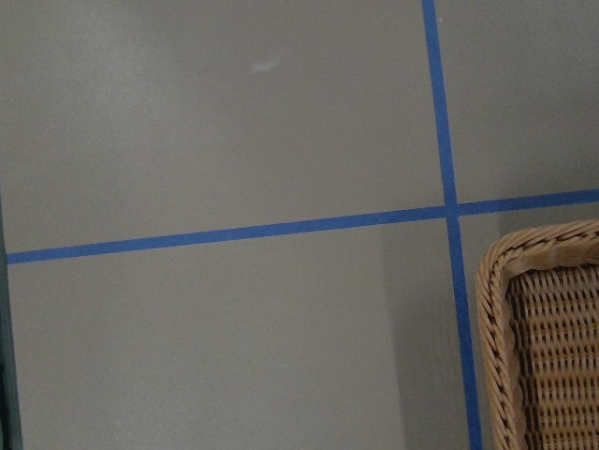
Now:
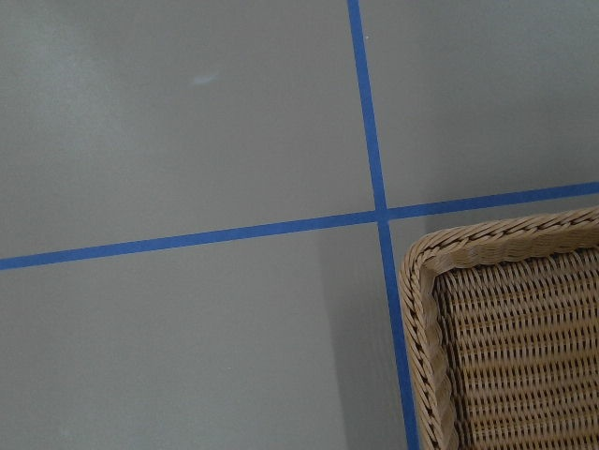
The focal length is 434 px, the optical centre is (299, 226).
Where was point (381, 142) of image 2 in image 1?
[452, 132]
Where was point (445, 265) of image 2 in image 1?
[524, 266]
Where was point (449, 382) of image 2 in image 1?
[521, 390]
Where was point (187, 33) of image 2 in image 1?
[248, 17]
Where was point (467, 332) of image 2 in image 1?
[543, 338]
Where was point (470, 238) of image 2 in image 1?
[558, 239]
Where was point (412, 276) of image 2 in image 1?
[492, 278]
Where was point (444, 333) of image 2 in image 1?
[516, 338]
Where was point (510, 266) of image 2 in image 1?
[593, 269]
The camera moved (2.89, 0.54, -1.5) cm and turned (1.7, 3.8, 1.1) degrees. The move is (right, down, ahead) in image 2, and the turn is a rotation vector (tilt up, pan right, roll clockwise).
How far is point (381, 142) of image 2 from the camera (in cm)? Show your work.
In image 1: (452, 132)
Lens distortion: small
With the camera's turn undone = (452, 132) rotated by (-1.7, -3.8, -1.1) degrees = (418, 145)
Parallax in x = 418 − 381 = 37 px
Pixels from centre = 418 − 299 = 119 px
Depth = (focal length × move right − pixels from centre × move ahead) ÷ parallax = (434 × 2.89 − 119 × (-1.5)) ÷ 37 = (1254.26 − (-178.5)) ÷ 37 = 1432.76 ÷ 37 = 38.7 cm
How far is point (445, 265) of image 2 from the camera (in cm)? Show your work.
In image 1: (524, 266)
Lens distortion: small
With the camera's turn undone = (524, 266) rotated by (-1.7, -3.8, -1.1) degrees = (490, 274)
Parallax in x = 490 − 445 = 45 px
Pixels from centre = 490 − 299 = 191 px
Depth = (focal length × move right − pixels from centre × move ahead) ÷ parallax = (434 × 2.89 − 191 × (-1.5)) ÷ 45 = (1254.26 − (-286.5)) ÷ 45 = 1540.76 ÷ 45 = 34.2 cm
